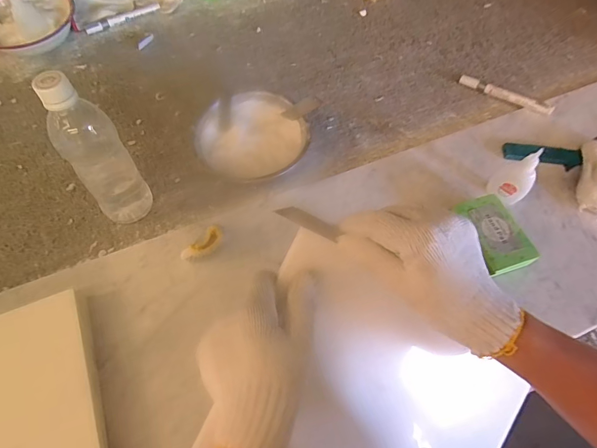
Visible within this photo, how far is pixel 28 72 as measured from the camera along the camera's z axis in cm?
62.2

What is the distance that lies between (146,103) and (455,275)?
1.759 feet

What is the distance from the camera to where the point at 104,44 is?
66.5 cm

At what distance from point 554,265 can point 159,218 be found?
50.2 cm

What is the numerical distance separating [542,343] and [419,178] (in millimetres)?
294

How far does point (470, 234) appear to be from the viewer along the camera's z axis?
299mm

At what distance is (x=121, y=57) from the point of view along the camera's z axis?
2.136 feet

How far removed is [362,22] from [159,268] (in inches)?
22.67

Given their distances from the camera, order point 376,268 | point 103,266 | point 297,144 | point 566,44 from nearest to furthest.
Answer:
point 376,268 < point 103,266 < point 297,144 < point 566,44

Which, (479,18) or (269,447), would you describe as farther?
(479,18)

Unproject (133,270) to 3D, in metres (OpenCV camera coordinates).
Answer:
(-0.201, 0.056, 0.449)

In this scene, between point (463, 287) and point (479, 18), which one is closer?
point (463, 287)

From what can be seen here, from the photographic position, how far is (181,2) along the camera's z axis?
71.2cm

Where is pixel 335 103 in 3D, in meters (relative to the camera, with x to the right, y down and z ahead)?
(0.058, -0.194, 0.611)

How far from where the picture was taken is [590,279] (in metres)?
0.467

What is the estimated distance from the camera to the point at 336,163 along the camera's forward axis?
1.784ft

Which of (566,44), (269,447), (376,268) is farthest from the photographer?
(566,44)

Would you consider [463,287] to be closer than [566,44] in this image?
Yes

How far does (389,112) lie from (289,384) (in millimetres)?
463

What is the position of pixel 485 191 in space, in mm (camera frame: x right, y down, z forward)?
(253, -45, 524)

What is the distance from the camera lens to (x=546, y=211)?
510mm

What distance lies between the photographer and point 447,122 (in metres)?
0.594

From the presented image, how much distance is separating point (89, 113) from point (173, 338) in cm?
25.6
